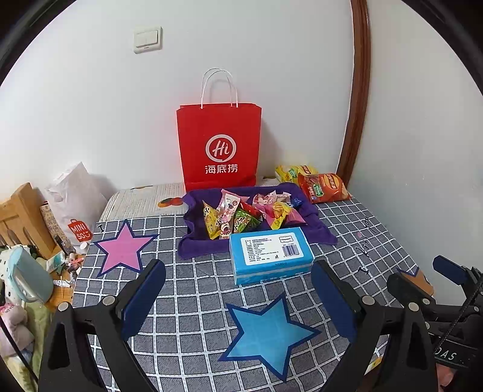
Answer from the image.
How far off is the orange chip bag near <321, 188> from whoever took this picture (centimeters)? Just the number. 55.9
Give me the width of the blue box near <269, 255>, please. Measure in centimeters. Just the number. 9.9
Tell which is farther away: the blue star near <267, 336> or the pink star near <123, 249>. pink star
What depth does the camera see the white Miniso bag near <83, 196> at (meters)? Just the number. 0.442
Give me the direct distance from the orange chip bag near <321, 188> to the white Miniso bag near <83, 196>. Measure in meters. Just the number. 0.778
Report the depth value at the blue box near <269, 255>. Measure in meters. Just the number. 0.333
